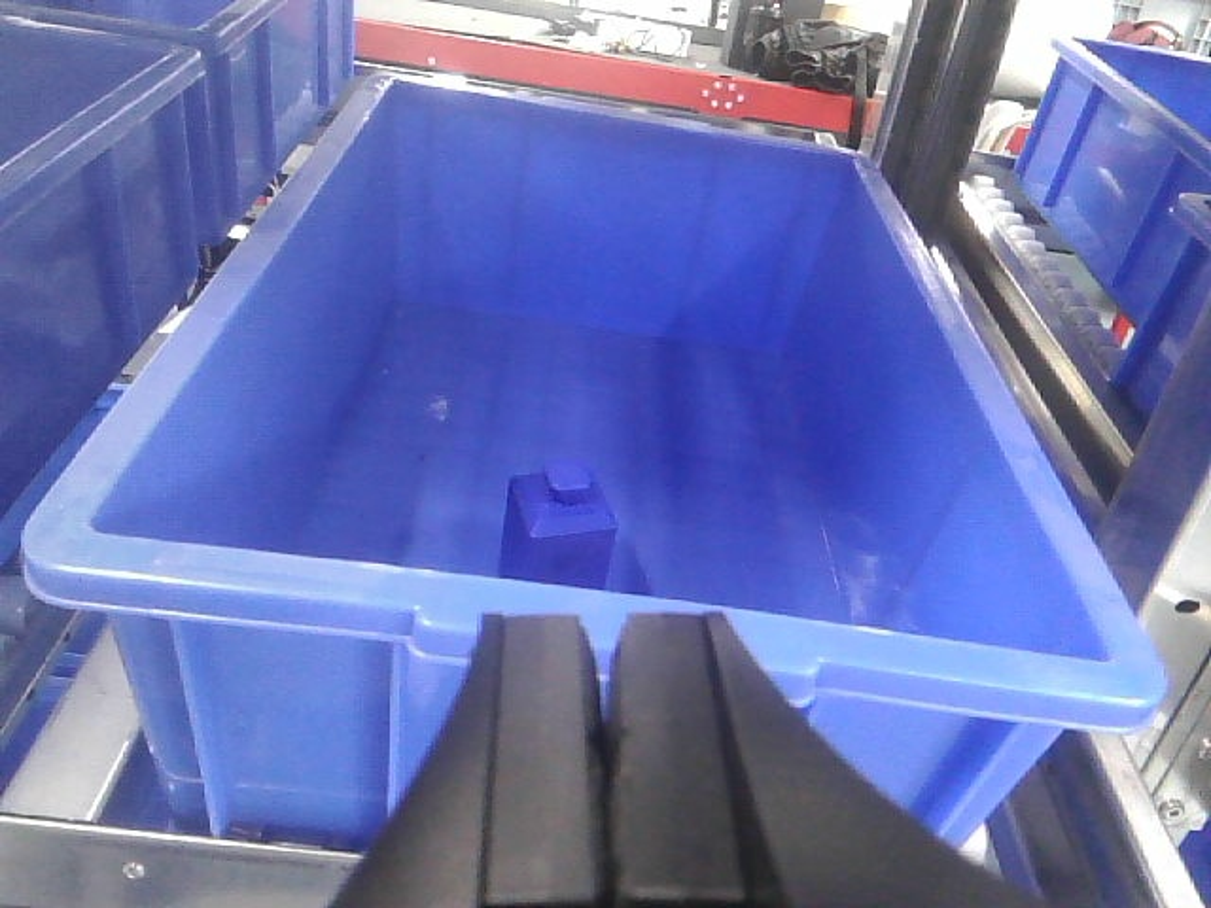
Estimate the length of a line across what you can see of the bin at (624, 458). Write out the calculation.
Real size: about 36.4 cm
Edge pixels: (70, 464), (1042, 455)
Apparent size = sqrt((1042 - 70)^2 + (464 - 455)^2) = 972 px
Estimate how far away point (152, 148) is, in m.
0.607
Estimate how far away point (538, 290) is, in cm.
72.2
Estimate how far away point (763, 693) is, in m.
0.098
